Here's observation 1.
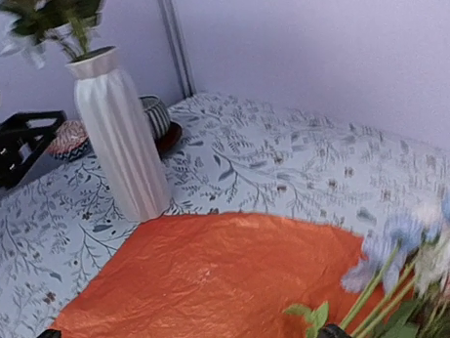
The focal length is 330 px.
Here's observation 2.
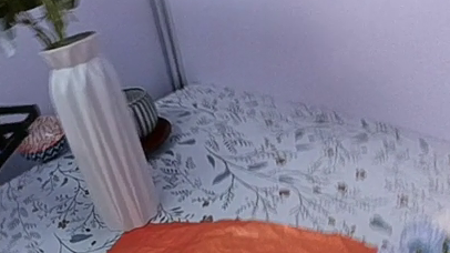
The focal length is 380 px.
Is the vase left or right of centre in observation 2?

left

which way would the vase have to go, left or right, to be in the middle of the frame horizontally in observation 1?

right

